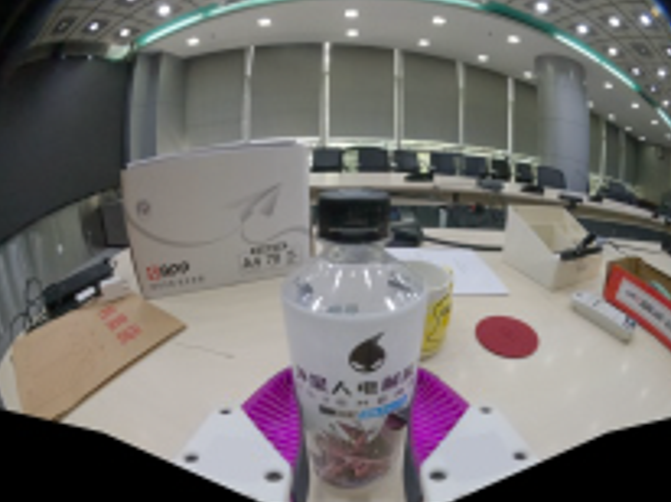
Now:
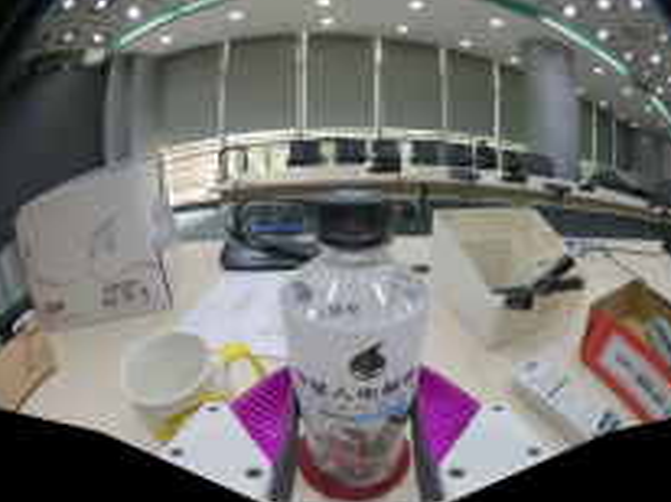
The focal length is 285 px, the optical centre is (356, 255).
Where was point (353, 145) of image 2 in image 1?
[376, 154]
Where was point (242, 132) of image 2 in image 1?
[266, 137]
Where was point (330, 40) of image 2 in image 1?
[353, 51]
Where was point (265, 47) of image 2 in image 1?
[290, 55]
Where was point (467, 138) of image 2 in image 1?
[483, 151]
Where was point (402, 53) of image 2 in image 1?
[421, 66]
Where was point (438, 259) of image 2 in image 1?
[510, 239]
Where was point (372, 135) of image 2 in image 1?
[392, 145]
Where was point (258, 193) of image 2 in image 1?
hidden
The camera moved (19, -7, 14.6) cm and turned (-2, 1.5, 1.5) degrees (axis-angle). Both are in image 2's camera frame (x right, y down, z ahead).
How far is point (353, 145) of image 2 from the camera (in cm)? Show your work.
Match in image 1: (376, 154)
Lens distortion: too large to triangulate
Estimated depth ≈ 415.8 cm
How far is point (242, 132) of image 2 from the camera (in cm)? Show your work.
Match in image 1: (266, 137)
Lens distortion: too large to triangulate
Estimated depth ≈ 425.5 cm
